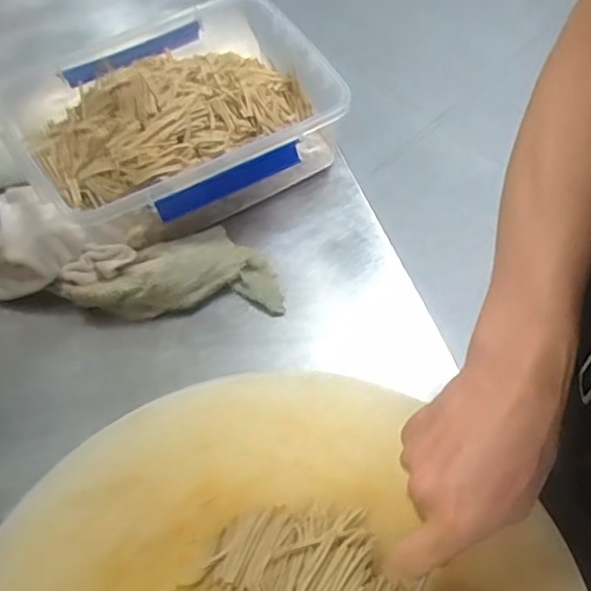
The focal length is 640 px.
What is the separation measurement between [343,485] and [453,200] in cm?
118.2

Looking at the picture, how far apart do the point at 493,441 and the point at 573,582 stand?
6.66 inches

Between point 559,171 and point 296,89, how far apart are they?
0.443 m

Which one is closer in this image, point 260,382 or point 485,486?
point 485,486

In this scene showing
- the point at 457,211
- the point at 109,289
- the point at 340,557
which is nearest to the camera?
the point at 340,557

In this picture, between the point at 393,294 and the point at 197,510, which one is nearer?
the point at 197,510

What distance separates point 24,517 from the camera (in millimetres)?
462

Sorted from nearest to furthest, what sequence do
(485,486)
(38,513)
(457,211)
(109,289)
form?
(485,486), (38,513), (109,289), (457,211)

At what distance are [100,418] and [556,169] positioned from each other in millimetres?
429

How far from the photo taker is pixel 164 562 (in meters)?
0.444

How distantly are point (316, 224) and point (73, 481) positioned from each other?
35.9 cm

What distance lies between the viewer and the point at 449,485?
34.0 cm

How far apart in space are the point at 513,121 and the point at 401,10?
1.951 feet

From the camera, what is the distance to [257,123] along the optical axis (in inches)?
26.88

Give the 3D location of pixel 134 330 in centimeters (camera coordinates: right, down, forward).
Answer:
(-15.0, 3.4, 63.2)

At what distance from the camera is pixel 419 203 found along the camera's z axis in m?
1.580

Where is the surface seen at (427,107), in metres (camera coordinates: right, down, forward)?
(0.375, -0.523, 1.784)

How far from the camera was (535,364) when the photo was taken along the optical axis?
1.131 feet

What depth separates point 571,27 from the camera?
0.402 metres

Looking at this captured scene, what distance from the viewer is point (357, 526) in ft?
1.452

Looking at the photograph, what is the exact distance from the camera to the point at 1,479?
558 mm

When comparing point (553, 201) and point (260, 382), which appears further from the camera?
point (260, 382)

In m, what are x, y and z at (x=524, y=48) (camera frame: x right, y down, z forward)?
(0.652, -0.698, 1.790)
